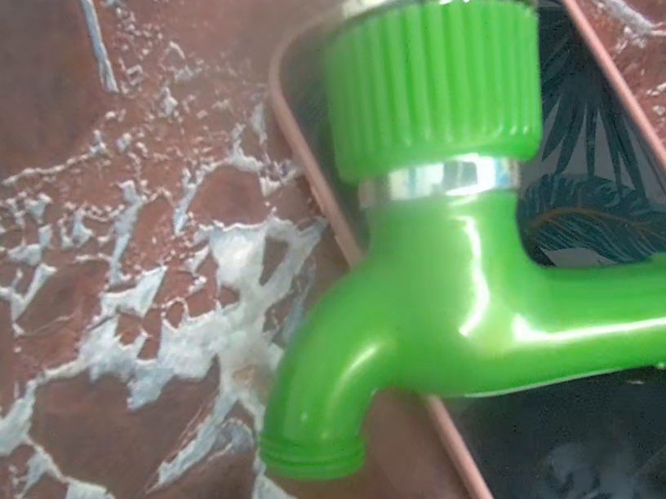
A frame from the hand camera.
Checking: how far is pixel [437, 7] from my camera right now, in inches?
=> The depth is 3.5 in.
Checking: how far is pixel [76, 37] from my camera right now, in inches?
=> The depth is 5.5 in.
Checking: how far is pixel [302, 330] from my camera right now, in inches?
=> The depth is 4.0 in.
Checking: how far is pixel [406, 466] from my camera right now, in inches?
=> The depth is 4.7 in.
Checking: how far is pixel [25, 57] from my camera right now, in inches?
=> The depth is 5.4 in.
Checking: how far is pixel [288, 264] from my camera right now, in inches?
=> The depth is 5.1 in.
